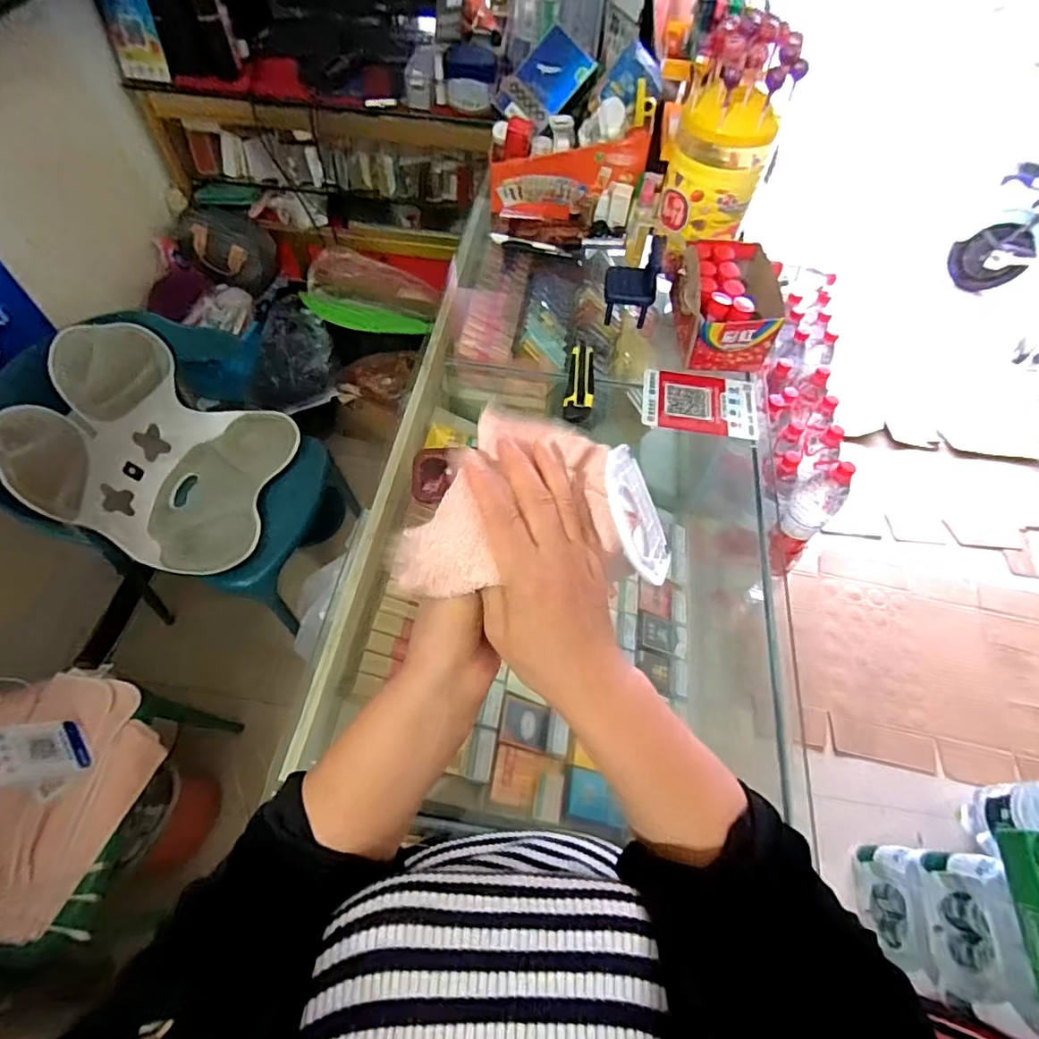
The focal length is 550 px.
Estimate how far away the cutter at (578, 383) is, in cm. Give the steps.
Edges: (586, 344), (574, 424)
Actual size across the line of sight ≈ 11.4 cm
Size in pixels = √((586 - 574)² + (424 - 344)²) = 81 px
Depth = focal length × actual size / size in pixels = 550 × 11.4 / 81 = 77.4 cm
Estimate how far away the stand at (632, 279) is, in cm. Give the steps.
Edges: (653, 236), (642, 326)
Actual size across the line of sight ≈ 13.6 cm
Size in pixels = √((653 - 642)² + (326 - 236)²) = 91 px
Depth = focal length × actual size / size in pixels = 550 × 13.6 / 91 = 82.2 cm
